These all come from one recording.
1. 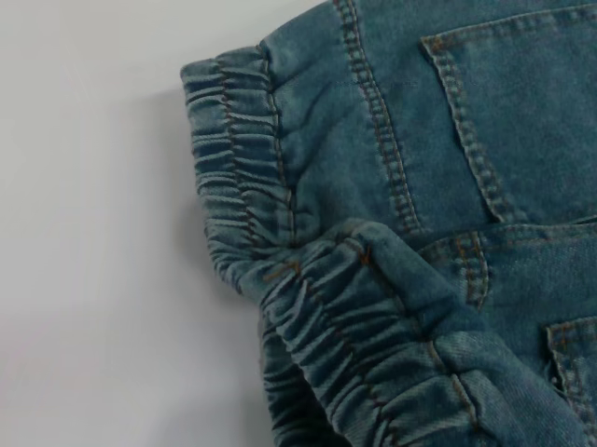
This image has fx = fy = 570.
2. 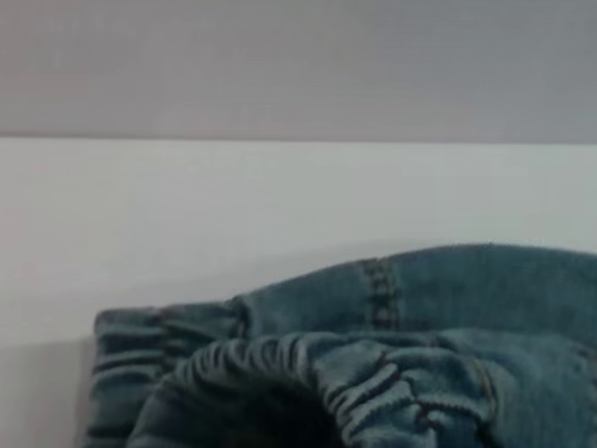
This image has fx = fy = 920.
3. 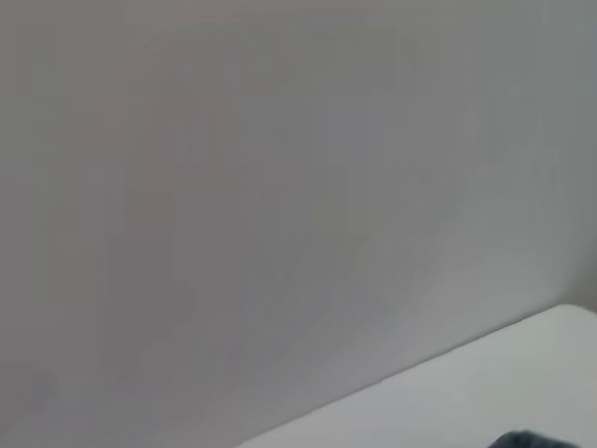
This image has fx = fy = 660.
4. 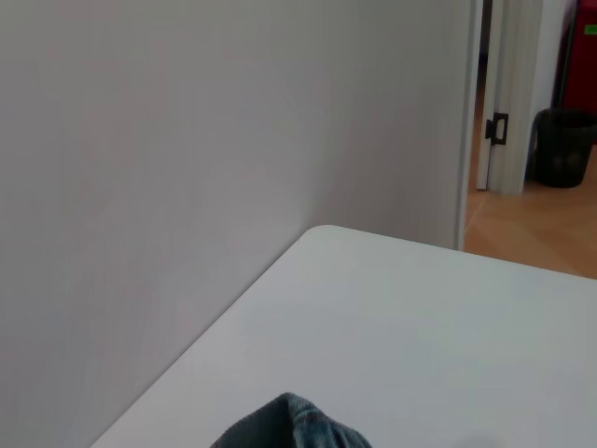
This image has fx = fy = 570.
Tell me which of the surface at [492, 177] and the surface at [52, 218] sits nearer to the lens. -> The surface at [52, 218]
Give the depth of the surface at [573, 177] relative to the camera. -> About 84.4 inches
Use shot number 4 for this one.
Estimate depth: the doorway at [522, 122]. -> About 79.9 inches
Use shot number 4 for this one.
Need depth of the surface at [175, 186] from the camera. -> About 19.5 inches
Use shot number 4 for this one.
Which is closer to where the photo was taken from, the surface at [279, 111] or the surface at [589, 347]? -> The surface at [589, 347]
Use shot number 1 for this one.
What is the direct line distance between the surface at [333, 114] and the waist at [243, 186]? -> About 2.4 inches
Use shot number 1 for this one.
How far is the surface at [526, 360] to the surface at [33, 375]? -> About 8.3 inches
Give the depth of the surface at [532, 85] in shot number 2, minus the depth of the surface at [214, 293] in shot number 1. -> 4.6 inches
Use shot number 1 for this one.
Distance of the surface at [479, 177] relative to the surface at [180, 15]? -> About 7.3 inches
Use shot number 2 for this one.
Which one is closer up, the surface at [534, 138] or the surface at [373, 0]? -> The surface at [373, 0]
